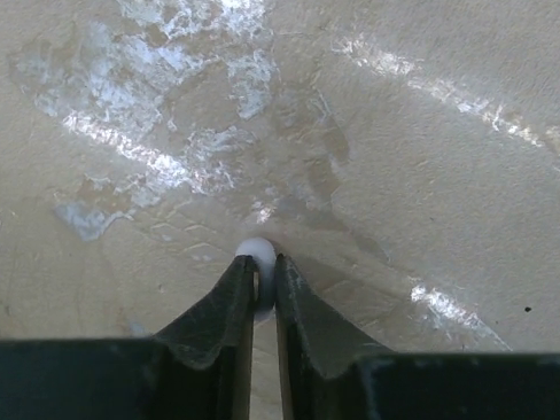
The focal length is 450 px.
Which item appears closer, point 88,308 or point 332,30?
point 332,30

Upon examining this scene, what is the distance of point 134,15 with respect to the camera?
0.150 metres

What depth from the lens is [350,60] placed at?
0.143 m

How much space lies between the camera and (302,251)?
0.519 ft

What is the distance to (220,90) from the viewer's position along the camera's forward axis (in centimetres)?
15.1

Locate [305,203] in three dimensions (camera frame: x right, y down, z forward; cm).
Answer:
(0.9, -0.2, 15.4)

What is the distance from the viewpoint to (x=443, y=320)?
0.155 meters

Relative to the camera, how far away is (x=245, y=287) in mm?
112

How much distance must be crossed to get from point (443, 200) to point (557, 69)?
0.050 meters

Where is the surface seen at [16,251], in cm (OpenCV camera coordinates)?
(-10.5, 1.7, 17.7)

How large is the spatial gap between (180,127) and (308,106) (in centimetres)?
4.5

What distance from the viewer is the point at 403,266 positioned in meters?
0.154

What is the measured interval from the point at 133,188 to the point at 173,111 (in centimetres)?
3.2

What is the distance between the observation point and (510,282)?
0.149 m

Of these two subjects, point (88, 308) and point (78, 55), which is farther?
point (88, 308)

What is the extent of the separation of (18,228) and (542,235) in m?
0.189

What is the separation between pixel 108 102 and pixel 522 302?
0.515ft

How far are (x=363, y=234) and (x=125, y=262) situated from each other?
89mm

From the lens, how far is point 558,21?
0.132 m

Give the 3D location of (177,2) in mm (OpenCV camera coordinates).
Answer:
(-34, -68, 147)

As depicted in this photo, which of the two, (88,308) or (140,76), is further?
(88,308)
